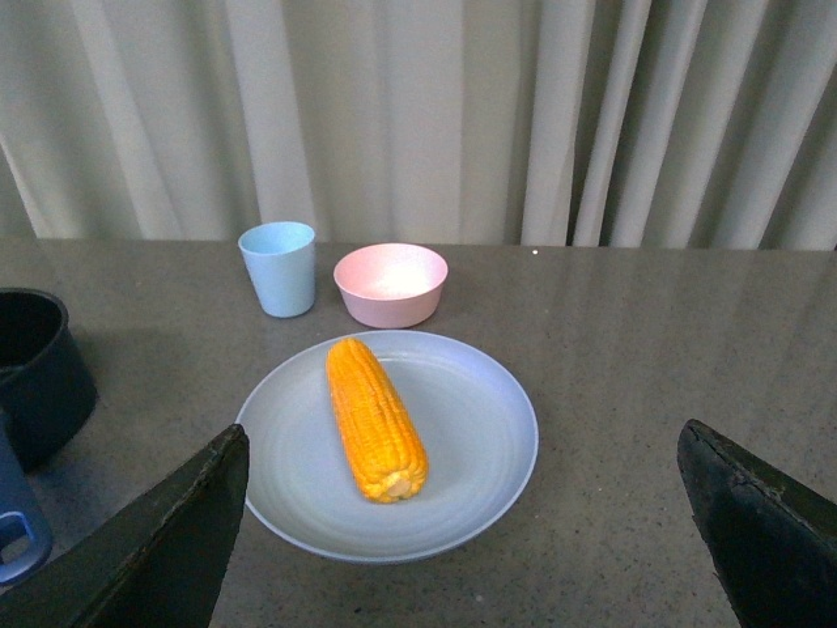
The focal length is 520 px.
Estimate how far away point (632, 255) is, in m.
0.683
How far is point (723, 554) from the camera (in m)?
0.087
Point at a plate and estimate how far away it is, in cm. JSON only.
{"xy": [472, 412], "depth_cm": 42.8}
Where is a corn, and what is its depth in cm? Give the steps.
Location: (382, 444)
Edge pixels: (340, 431), (405, 408)
Span in pixels = √((405 - 340)² + (431 - 408)²) = 69 px
True span ≈ 4.9 cm
Distance = focal length · true span / span in pixels = 520 · 4.9 / 69 = 36.9 cm
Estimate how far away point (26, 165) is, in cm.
66.6
